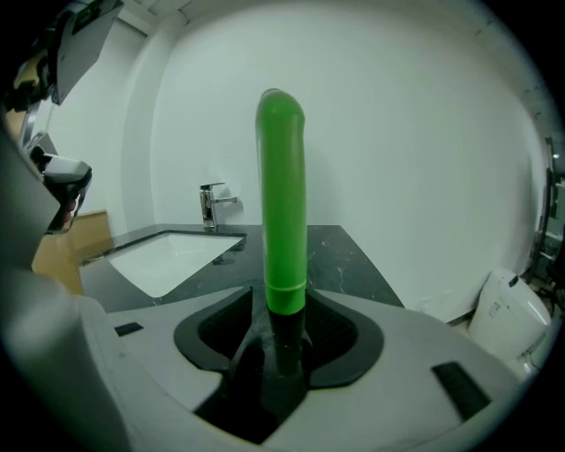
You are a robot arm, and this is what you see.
Input: Compute the depth of the spot at pixel (328, 205) in camera coordinates.
Output: 45.3 centimeters
Input: Compute the depth of the spot at pixel (211, 189) in camera coordinates.
Output: 48.2 centimeters
Input: Compute the depth of the spot at pixel (372, 270) in camera coordinates.
Output: 17.4 centimeters
Input: Compute the depth of the spot at pixel (317, 216) in camera coordinates.
Output: 46.9 centimeters
Input: Compute the depth of the spot at pixel (181, 158) in camera coordinates.
Output: 53.5 centimeters
Input: Compute the depth of the spot at pixel (377, 318) in camera coordinates.
Output: 5.3 centimeters
Input: Can you tell if the spot at pixel (270, 109) is more than 5 centimeters away from the camera? Answer yes or no.
Output: yes
Input: distance the spot at pixel (211, 189) and the spot at pixel (181, 158)
Output: 29.9 centimeters
